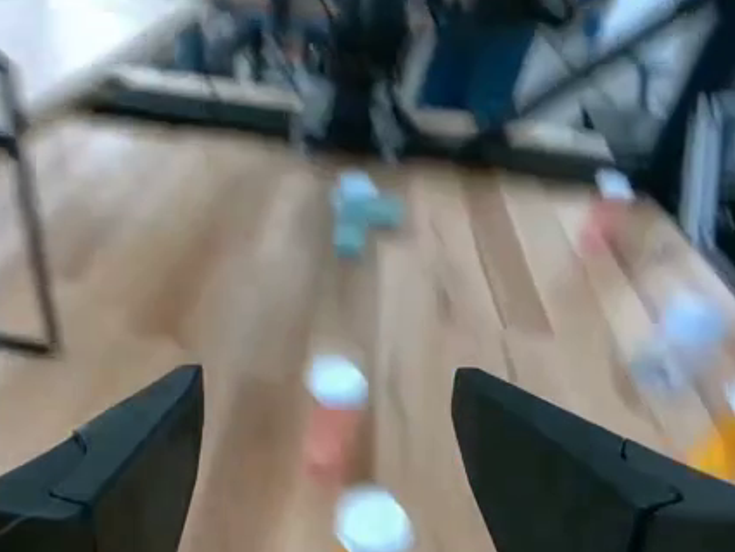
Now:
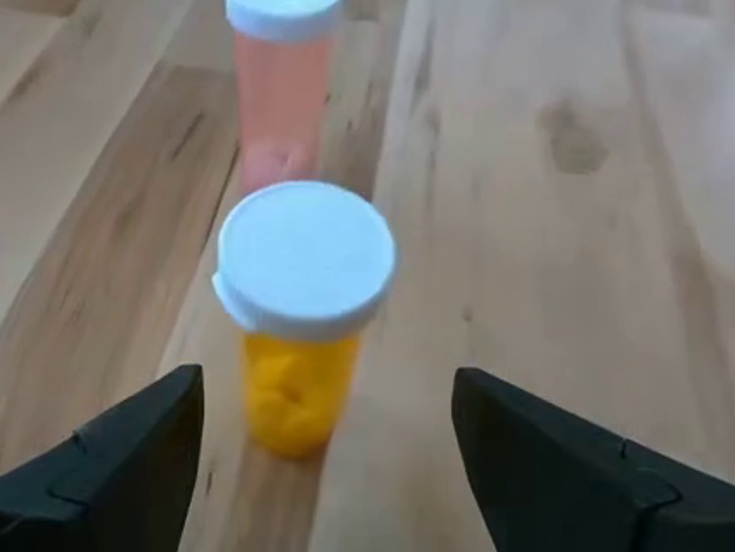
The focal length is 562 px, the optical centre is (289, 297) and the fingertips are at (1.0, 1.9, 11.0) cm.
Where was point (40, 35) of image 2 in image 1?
[164, 354]
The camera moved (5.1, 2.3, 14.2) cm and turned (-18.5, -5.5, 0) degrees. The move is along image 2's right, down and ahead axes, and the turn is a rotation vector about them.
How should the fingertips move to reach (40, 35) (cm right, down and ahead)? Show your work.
Match in image 1: (164, 354)
Lens distortion: small
With the camera's turn undone = (164, 354) rotated by (18.5, 5.5, 0) degrees = (218, 171)
Parallax in x = 218 - 40 = 178 px
Pixels from centre = 218 - 289 = -71 px
Depth = (focal length * move right - pixels from centre * move ahead) / parallax = (562 * 5.1 - (-71) * 14.2) / 178 = (2866.2 - (-1008.2)) / 178 = 3874.4 / 178 = 21.8 cm
Right of the camera ≈ -9.8 cm
Down from the camera ≈ -10.3 cm
Offset = (right, down, depth) - fingertips = (-9.8, -10.3, 21.8) - (1.0, 1.9, 11.0) = (-10.8, -12.2, 10.8) cm
If I closed now, would that point be between the fingertips? no
